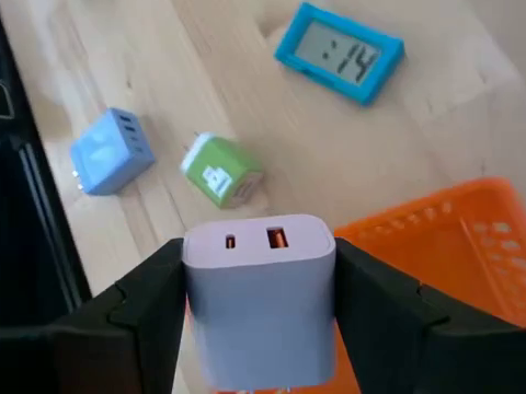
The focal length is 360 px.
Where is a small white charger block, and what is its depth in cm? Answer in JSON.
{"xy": [259, 262], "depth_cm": 8.7}
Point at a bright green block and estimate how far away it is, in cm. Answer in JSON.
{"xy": [220, 167], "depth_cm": 20.5}
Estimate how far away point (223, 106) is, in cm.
24.3
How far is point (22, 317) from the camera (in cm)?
33.8
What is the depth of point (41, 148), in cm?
34.5
